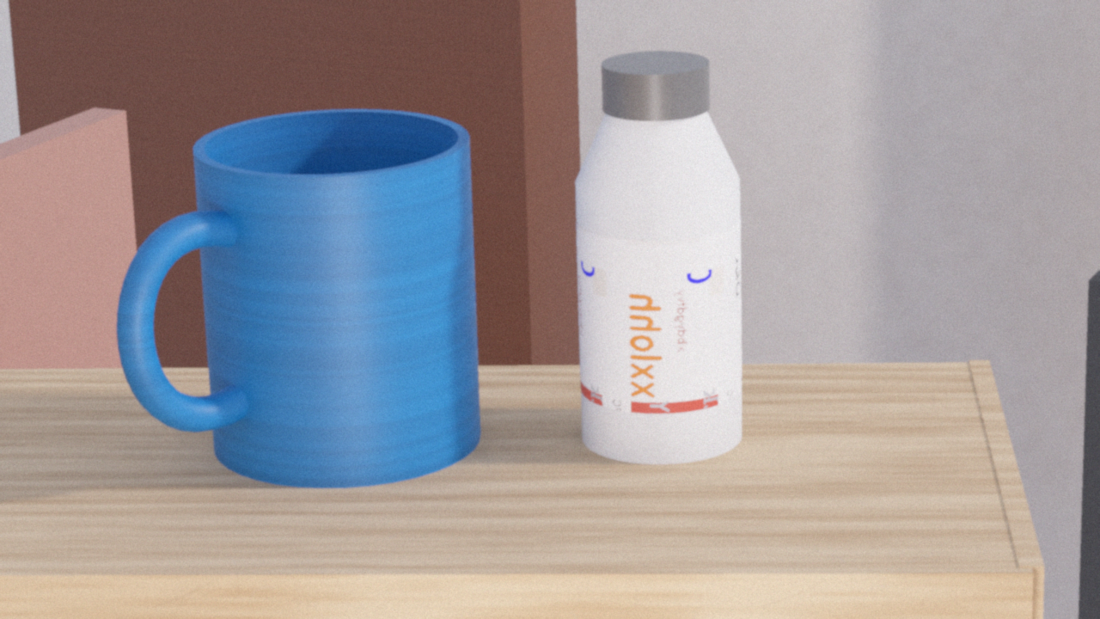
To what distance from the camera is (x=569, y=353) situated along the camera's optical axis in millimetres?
2894

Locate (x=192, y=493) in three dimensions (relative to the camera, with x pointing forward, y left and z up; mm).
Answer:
(781, 99, -51)

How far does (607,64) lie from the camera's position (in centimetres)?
77.9

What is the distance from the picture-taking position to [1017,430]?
3590 millimetres

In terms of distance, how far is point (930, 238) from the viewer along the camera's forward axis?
3541 millimetres

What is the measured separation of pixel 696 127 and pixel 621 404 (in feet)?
0.26

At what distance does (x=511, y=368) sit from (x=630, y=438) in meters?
0.09

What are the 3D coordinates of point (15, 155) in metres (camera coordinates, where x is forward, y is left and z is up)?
(1.398, 0.265, 0.076)

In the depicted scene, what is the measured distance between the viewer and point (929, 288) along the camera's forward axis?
11.684ft

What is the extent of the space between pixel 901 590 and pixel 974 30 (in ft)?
9.18

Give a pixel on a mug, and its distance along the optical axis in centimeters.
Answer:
(323, 299), 76.4 centimeters

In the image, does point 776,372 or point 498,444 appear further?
point 776,372

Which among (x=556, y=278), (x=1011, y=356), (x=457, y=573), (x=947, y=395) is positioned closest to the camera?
(x=457, y=573)

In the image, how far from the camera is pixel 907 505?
75.7 centimetres

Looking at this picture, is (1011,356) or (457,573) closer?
(457,573)

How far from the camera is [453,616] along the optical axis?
0.72 meters

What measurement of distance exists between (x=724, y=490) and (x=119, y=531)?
0.539 ft

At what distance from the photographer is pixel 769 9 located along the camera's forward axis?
3502 millimetres
